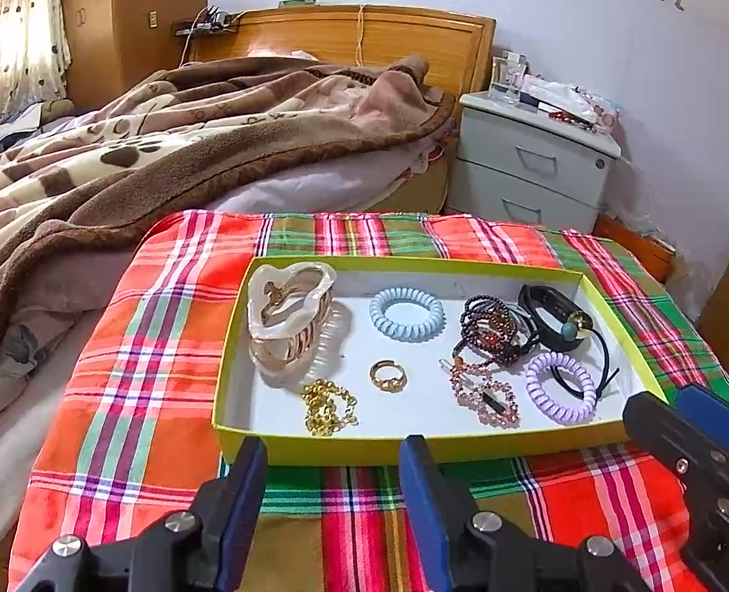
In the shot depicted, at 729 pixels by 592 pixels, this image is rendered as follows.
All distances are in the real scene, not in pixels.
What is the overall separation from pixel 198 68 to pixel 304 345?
1357mm

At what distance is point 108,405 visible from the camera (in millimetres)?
196

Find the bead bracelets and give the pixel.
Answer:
(493, 326)

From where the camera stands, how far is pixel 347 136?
0.66 meters

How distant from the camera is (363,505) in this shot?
0.17 meters

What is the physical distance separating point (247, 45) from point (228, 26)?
153 mm

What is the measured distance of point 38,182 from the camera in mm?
560

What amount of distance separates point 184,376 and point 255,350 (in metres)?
0.05

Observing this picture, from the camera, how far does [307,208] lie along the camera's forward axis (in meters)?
0.60

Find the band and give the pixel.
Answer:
(551, 311)

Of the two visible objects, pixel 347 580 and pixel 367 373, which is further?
pixel 367 373

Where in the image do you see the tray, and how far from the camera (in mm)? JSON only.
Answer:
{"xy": [359, 449], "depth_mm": 175}

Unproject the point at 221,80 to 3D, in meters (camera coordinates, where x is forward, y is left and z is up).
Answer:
(1.172, 0.478, 0.776)

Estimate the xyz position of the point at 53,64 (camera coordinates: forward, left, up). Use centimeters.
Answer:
(146.2, 175.3, 146.5)

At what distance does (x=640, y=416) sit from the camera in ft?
0.38

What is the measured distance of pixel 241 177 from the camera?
51.9 centimetres

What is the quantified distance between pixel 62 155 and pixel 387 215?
0.82m

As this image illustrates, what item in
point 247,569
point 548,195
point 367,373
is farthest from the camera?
point 548,195

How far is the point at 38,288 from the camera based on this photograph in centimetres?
31.9

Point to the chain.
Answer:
(328,406)

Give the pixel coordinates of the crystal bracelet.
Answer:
[484, 396]

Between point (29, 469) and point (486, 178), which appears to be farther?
point (486, 178)

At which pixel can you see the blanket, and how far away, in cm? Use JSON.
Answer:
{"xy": [18, 200], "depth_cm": 52.6}
